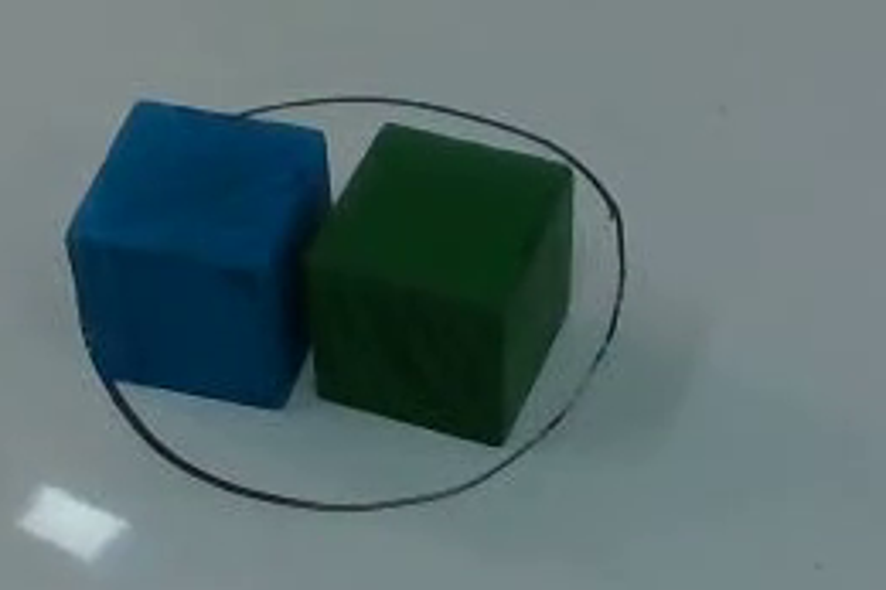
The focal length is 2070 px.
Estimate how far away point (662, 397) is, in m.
0.51
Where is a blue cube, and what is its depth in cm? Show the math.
Position in the image: (199, 213)
Edges: (171, 388), (217, 112)
Apparent size = √((217 - 171)² + (388 - 112)²) = 280 px
Actual size ≈ 6.8 cm
Distance from the camera = focal length · actual size / apparent size = 2070 · 6.8 / 280 = 50.3 cm
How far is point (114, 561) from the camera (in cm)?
48.5
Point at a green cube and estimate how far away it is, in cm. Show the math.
Position in the image: (441, 260)
Edges: (402, 422), (472, 144)
Apparent size = √((472 - 402)² + (422 - 144)²) = 287 px
Actual size ≈ 6.8 cm
Distance from the camera = focal length · actual size / apparent size = 2070 · 6.8 / 287 = 49.0 cm
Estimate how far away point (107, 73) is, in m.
0.60
